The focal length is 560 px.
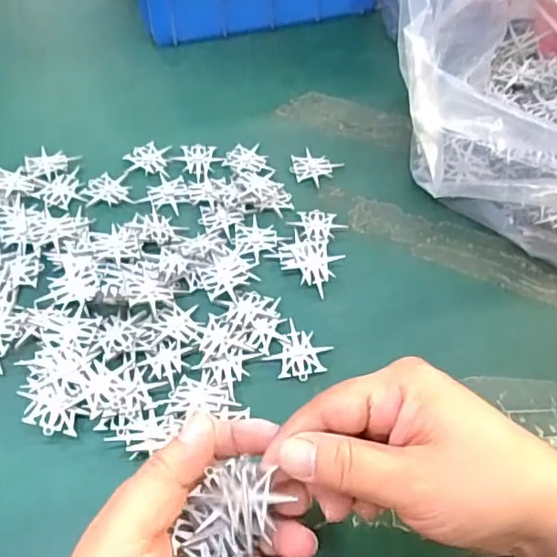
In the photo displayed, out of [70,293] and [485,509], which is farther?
[70,293]

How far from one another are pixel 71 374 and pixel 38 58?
324 mm

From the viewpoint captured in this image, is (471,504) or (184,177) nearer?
(471,504)

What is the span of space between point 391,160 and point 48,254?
10.24 inches

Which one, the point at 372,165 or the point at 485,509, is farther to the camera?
the point at 372,165

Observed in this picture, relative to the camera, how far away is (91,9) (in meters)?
0.54

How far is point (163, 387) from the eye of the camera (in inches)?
12.56

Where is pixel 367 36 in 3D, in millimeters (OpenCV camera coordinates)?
(83, -225, 522)

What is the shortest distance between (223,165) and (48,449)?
230 millimetres

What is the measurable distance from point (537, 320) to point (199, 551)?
0.25 meters

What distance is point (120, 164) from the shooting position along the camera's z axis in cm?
42.2

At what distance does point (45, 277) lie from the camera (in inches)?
14.05

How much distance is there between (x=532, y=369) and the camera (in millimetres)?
346

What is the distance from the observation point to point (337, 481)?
216 millimetres

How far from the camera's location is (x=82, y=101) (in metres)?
0.47

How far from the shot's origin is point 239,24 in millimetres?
515

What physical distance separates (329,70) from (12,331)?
341 mm

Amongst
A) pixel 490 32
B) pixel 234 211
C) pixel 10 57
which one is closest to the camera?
pixel 234 211

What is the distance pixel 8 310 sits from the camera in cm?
34.3

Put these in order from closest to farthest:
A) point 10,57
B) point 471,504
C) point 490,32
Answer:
point 471,504
point 490,32
point 10,57

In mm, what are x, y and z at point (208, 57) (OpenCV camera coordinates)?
(-63, -198, 504)

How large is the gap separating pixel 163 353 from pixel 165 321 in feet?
0.07

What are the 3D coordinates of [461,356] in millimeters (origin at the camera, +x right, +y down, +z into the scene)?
(112, 48, 344)
